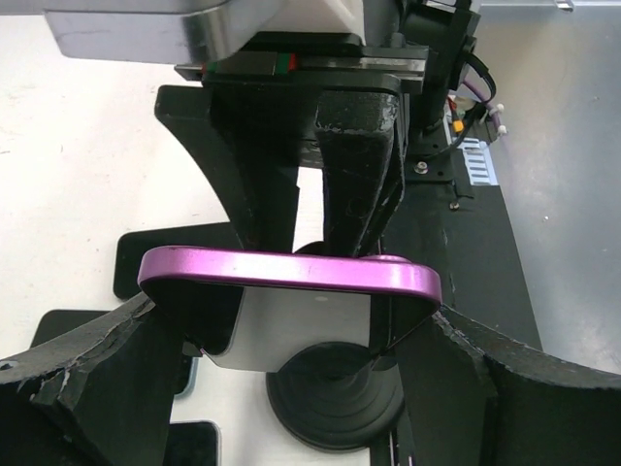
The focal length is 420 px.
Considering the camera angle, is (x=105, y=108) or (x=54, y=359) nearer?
(x=54, y=359)

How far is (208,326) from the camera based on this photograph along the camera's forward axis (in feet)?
0.413

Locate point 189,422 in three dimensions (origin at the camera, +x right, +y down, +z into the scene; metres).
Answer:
(-0.094, 0.147, 0.321)

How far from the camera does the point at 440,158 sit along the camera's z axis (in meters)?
0.471

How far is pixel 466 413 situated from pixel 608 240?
1.410 feet

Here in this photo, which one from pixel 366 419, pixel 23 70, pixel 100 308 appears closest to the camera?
pixel 366 419

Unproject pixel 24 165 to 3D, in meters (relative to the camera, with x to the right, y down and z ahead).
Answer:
(-0.330, -0.078, 0.470)

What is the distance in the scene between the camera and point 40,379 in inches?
2.46

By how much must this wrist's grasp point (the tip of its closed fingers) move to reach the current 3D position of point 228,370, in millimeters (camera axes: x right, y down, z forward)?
(-61, 95, 199)

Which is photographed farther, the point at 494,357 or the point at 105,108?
the point at 105,108

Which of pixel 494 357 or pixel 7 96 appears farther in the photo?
pixel 7 96

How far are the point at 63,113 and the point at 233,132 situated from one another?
19.06 inches

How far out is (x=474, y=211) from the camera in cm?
43.7

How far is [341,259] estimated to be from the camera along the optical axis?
0.309 ft

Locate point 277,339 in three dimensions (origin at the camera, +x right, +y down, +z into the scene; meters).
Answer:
(-0.011, 0.035, 0.140)

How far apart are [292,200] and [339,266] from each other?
0.113 metres

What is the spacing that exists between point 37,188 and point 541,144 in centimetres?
57.2

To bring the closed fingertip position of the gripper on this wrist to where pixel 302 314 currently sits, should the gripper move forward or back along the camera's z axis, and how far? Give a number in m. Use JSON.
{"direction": "back", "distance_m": 0.030}

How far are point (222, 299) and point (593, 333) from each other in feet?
1.248

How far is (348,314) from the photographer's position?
0.382ft

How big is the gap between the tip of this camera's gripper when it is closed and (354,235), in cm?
3.2

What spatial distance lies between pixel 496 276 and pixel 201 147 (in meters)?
0.337

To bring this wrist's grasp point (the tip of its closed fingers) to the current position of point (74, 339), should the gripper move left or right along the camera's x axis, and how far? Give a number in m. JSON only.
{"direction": "left", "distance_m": 0.044}

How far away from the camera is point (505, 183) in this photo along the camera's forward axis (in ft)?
1.511

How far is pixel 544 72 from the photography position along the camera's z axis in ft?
1.842

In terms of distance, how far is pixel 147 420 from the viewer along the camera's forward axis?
4.07 inches

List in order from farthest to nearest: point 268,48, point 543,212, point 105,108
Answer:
1. point 105,108
2. point 543,212
3. point 268,48
